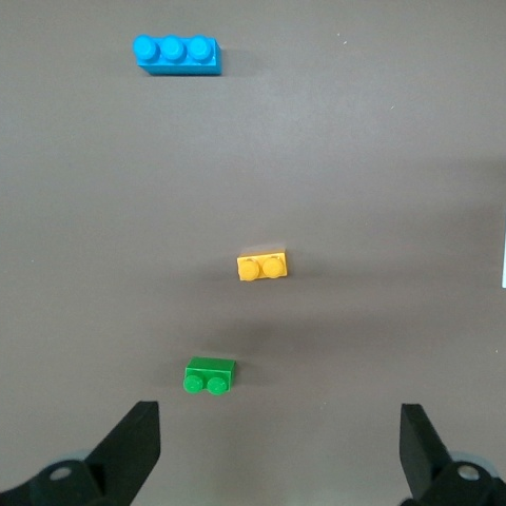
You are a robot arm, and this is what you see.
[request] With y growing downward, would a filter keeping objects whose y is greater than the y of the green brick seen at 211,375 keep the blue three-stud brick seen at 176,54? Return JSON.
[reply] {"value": "no"}
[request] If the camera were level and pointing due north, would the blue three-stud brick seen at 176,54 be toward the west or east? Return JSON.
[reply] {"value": "west"}
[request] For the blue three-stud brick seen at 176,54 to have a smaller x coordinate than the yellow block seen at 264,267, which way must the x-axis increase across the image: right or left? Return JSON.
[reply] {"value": "right"}
